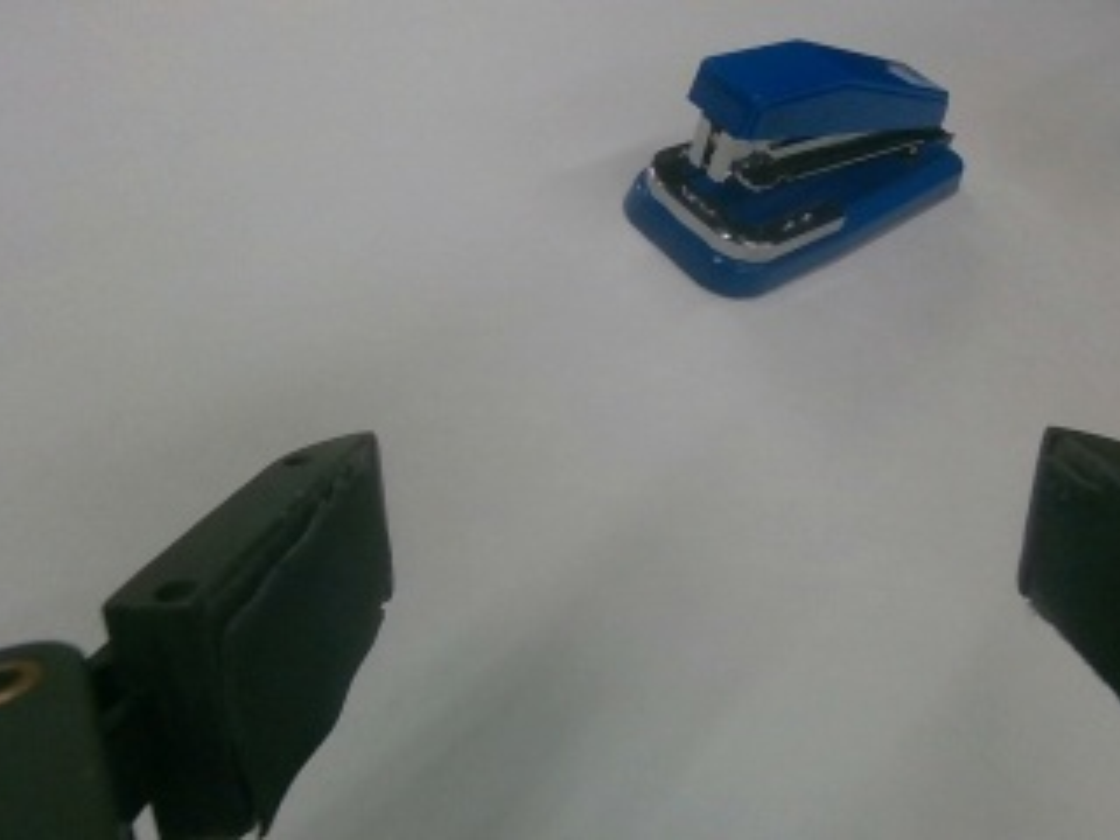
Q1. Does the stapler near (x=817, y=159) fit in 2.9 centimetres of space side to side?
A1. No

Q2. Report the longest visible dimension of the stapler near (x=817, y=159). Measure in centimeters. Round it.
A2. 11 centimetres

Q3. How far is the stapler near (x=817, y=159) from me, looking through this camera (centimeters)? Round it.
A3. 24 centimetres

